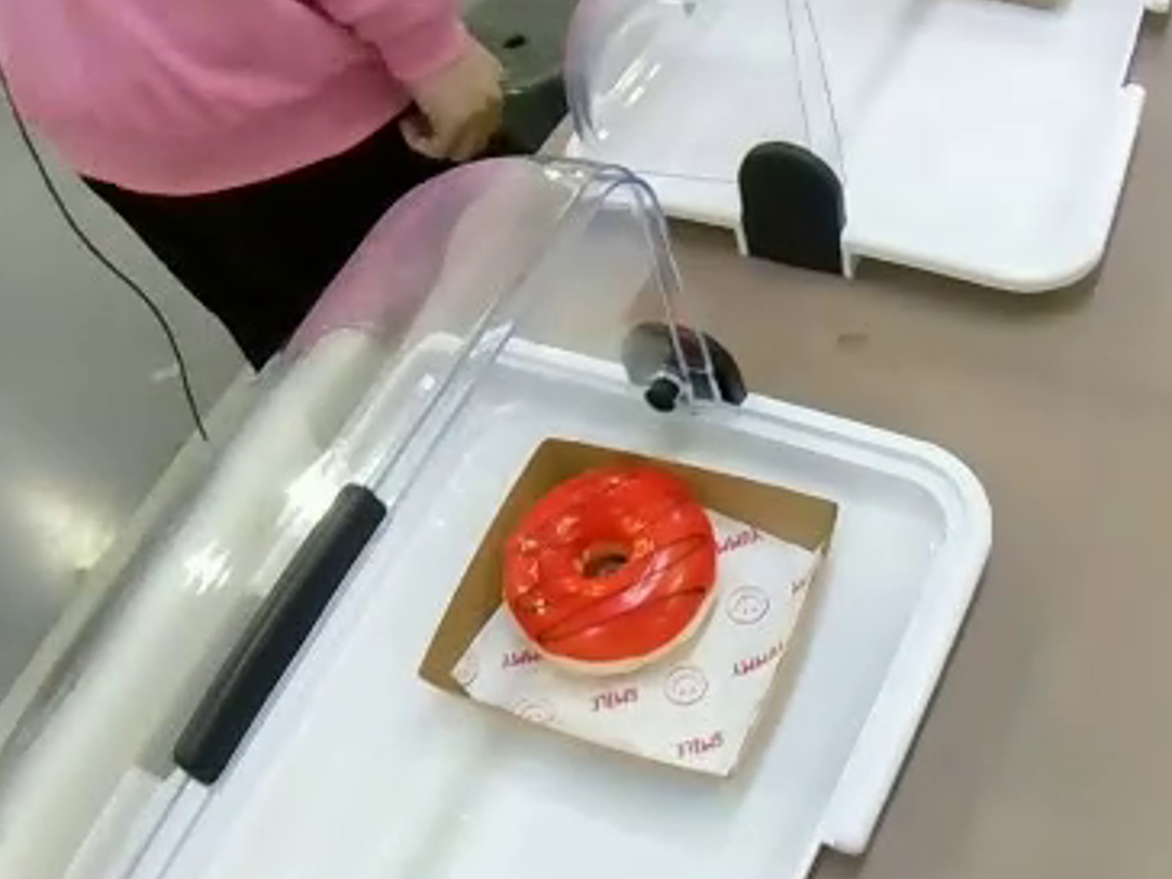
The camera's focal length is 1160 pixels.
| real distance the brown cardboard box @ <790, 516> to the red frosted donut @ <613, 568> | 78 millimetres |
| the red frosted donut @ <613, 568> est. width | 88 millimetres |
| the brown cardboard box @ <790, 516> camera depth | 487 millimetres |
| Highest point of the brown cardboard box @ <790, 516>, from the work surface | 37 millimetres |
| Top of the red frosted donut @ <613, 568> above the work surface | 47 millimetres |
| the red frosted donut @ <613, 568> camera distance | 492 millimetres |
